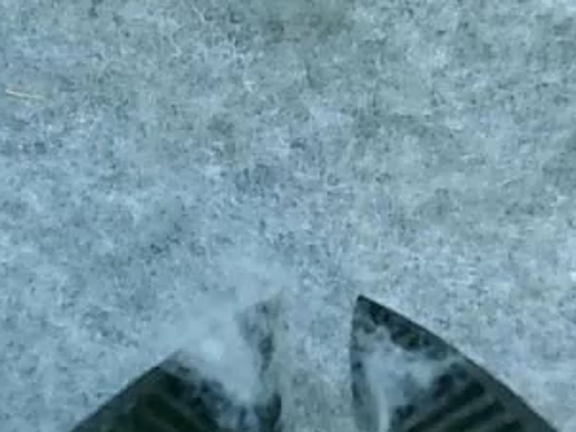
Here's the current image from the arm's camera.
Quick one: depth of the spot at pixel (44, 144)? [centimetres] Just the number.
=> 13.9
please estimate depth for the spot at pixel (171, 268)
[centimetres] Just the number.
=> 13.7
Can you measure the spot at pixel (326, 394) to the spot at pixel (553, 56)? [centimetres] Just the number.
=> 6.3
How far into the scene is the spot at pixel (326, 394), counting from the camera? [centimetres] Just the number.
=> 13.4
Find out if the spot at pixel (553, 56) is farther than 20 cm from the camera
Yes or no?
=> no
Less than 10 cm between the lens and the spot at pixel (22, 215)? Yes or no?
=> no
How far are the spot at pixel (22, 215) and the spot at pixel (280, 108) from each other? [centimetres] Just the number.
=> 4.5
